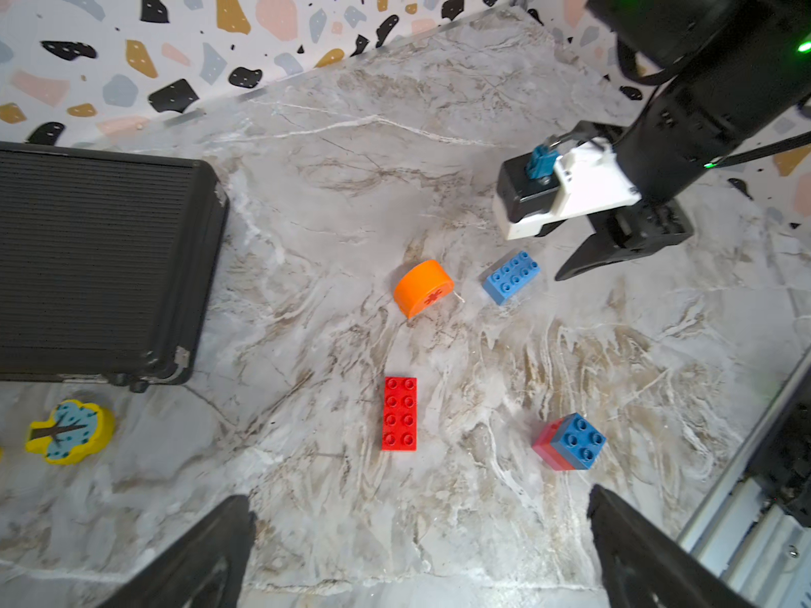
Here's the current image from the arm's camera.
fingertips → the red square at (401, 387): 24 cm
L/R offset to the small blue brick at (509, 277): 10 cm to the right
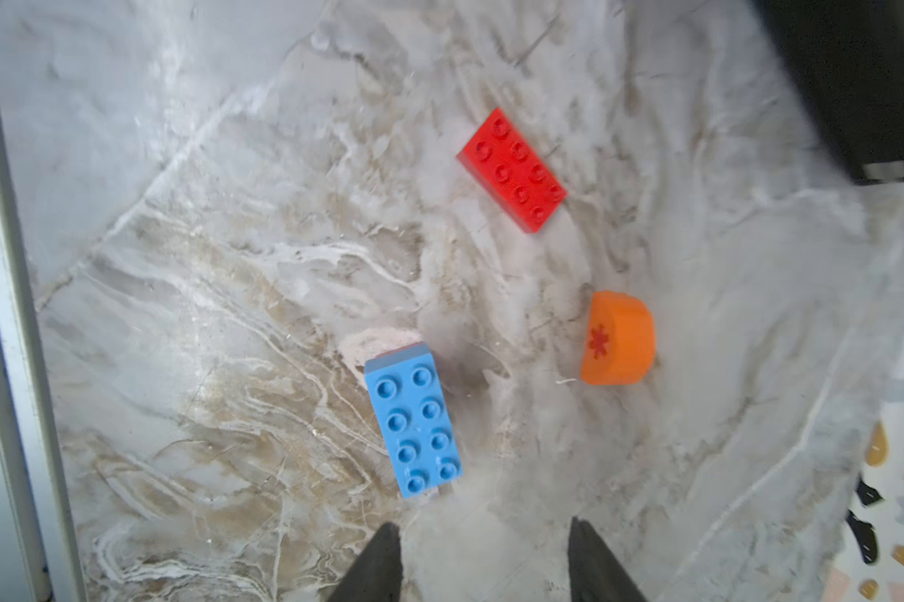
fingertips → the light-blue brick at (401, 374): 9 cm
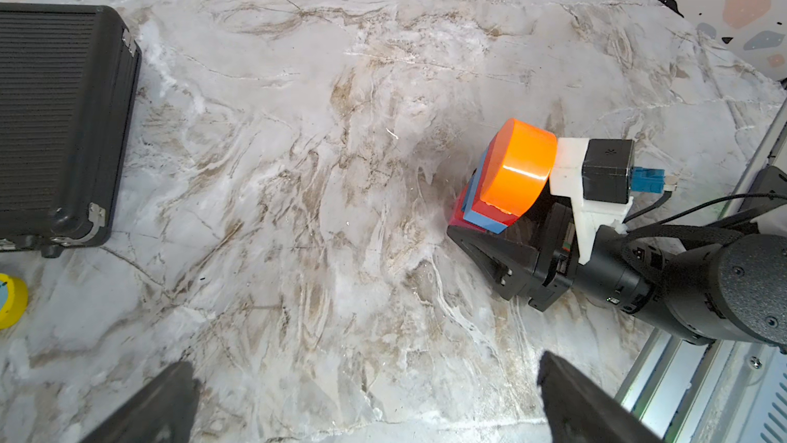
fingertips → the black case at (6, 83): 37 cm
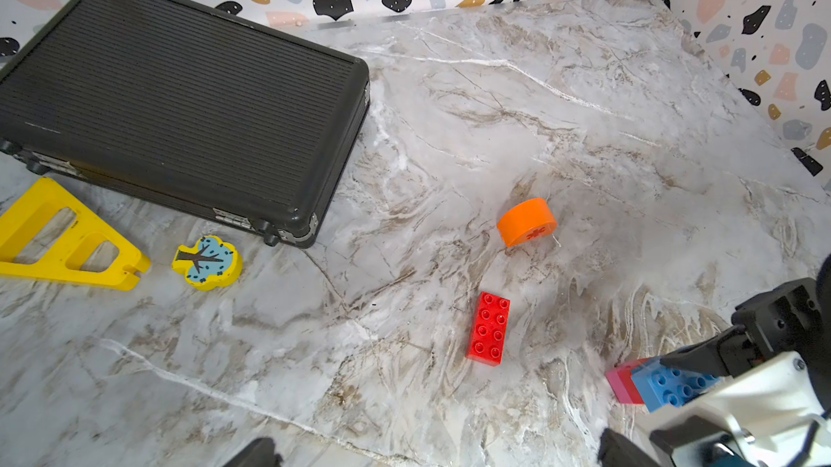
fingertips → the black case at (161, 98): 40 cm
